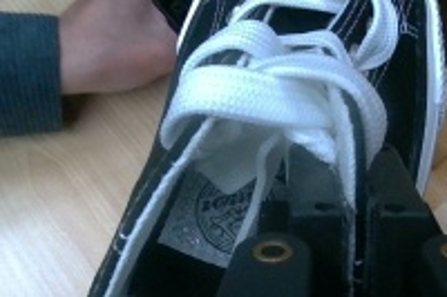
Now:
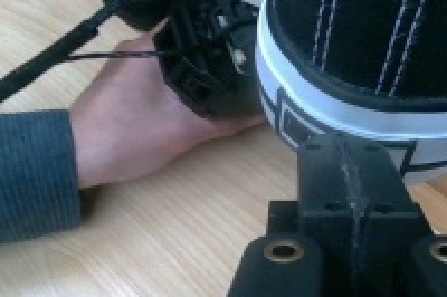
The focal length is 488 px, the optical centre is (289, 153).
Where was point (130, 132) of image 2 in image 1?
[115, 47]
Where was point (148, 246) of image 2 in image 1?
[124, 159]
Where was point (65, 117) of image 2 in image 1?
[54, 22]
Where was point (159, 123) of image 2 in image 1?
[145, 42]
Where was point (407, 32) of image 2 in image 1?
moved
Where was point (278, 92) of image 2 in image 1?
moved
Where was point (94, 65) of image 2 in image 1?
out of view
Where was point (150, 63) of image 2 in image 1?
out of view
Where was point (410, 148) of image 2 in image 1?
moved
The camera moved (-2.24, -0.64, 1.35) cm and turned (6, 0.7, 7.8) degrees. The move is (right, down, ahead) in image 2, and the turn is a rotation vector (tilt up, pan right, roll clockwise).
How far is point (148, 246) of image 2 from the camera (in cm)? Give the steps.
In image 1: (124, 159)
Lens distortion: small
Corrected for the turn = (124, 159) rotated by (-6, -0.7, -7.8) degrees = (122, 233)
Shift in x = 122 - 148 = -26 px
Pixels from centre = 122 - 289 = -167 px
Depth = (focal length × move right - pixels from centre × move ahead) / shift = (488 × (-2.24) - (-167) × 1.35) / (-26) = (-1093.12 - (-225.45)) / (-26) = -867.67 / (-26) = 33.4 cm
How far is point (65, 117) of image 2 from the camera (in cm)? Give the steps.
In image 1: (54, 22)
Lens distortion: small
Corrected for the turn = (54, 22) rotated by (-6, -0.7, -7.8) degrees = (39, 107)
Shift in x = 39 - 65 = -26 px
Pixels from centre = 39 - 289 = -250 px
Depth = (focal length × move right - pixels from centre × move ahead) / shift = (488 × (-2.24) - (-250) × 1.35) / (-26) = (-1093.12 - (-337.5)) / (-26) = -755.62 / (-26) = 29.1 cm
